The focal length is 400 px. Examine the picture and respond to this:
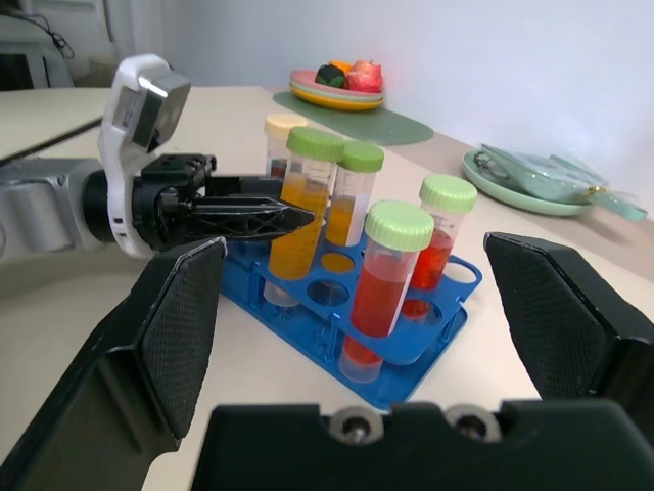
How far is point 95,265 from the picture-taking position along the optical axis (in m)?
0.313

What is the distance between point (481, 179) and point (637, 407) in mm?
522

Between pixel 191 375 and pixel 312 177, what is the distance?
0.171 meters

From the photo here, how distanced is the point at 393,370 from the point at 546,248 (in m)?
0.198

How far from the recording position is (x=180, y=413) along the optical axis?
74 millimetres

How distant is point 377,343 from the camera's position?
0.227 metres

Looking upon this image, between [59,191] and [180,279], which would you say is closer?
[180,279]

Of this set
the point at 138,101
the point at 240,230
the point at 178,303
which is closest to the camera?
the point at 178,303

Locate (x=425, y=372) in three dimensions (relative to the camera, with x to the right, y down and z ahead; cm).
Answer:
(6.8, 8.4, 26.6)

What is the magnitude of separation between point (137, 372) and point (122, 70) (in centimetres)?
18.3

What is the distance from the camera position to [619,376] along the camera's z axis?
63 millimetres

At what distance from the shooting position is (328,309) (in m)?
0.242

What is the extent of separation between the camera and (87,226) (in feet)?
0.806

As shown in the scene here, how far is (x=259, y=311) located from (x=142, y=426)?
226mm

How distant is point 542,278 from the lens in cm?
7.9

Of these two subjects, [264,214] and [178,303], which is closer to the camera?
[178,303]

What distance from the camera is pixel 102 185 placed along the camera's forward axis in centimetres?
24.0

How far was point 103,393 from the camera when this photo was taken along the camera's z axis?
60mm

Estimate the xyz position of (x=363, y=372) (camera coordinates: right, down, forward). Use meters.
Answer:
(0.025, 0.079, 0.250)

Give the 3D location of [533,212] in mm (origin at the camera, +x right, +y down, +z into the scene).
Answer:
(279, -43, 531)

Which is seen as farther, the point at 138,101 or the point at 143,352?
the point at 138,101

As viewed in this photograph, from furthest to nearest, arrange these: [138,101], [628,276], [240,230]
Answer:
[628,276]
[240,230]
[138,101]

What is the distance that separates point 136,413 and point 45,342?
0.770ft
